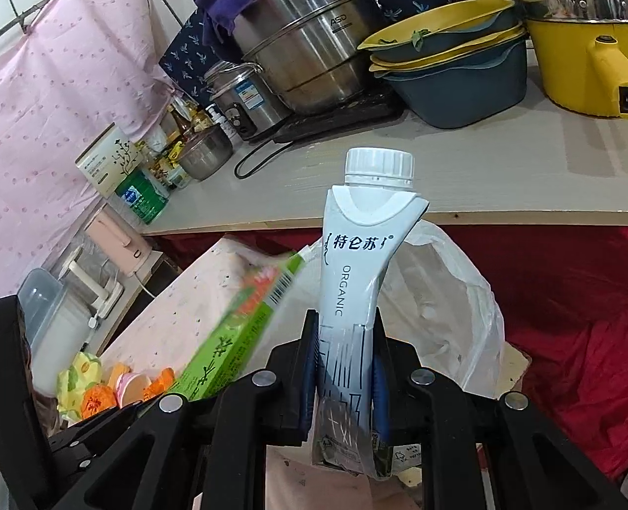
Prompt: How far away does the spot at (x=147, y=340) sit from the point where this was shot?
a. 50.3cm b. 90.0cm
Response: a. 50.3cm

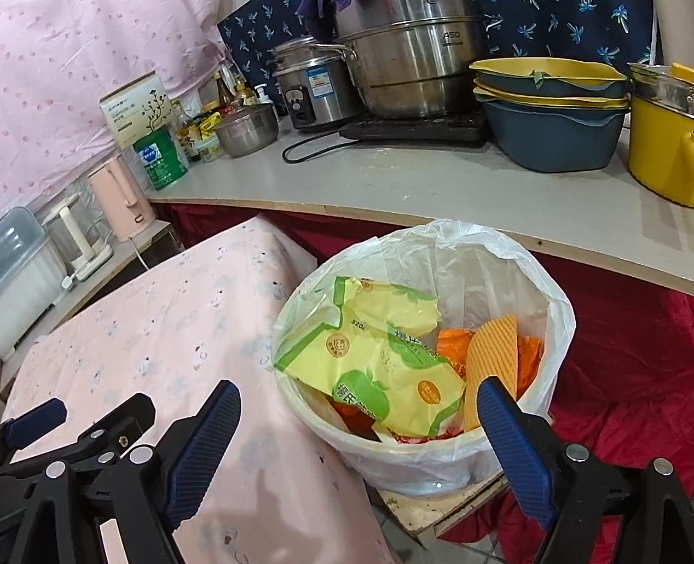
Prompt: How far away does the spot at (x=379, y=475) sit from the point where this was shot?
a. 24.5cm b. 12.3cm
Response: a. 24.5cm

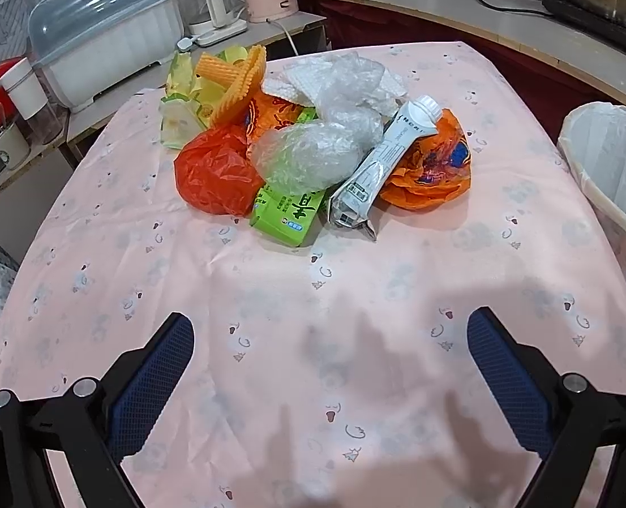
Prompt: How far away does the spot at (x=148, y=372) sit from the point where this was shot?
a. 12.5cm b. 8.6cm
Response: b. 8.6cm

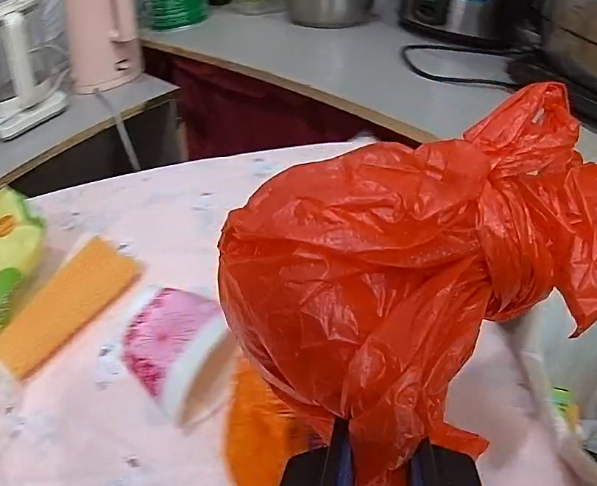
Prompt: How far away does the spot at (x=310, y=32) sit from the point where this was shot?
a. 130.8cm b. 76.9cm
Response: b. 76.9cm

